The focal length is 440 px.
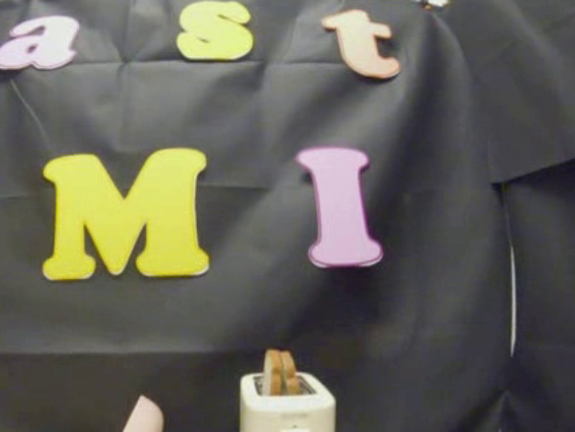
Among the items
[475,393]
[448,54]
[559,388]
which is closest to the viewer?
[559,388]

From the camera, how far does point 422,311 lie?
965mm

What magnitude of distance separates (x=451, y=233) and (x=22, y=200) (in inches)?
38.18

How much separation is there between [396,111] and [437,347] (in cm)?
65.5

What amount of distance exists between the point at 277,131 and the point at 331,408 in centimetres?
71.1

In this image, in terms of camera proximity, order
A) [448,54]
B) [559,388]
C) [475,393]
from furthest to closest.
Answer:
[448,54], [475,393], [559,388]

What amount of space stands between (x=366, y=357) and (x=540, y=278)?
46.2 centimetres

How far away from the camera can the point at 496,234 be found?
3.316ft

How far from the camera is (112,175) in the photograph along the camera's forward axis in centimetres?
89.1

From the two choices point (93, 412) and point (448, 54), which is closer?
point (93, 412)

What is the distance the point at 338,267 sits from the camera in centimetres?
94.8

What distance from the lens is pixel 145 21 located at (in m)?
0.994

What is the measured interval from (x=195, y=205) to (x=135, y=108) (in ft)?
0.984

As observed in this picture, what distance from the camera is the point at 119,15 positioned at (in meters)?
0.983

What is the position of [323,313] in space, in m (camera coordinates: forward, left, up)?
(0.920, -0.078, -0.235)

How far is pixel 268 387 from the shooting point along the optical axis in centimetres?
59.8

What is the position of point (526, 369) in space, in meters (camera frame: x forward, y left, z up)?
(0.860, -0.577, -0.359)

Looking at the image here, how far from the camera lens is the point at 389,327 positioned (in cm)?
94.7

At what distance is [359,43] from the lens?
3.664 feet

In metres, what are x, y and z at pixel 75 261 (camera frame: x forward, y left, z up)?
(0.827, 0.431, -0.093)

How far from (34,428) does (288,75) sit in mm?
1098

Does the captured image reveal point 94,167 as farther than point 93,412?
Yes
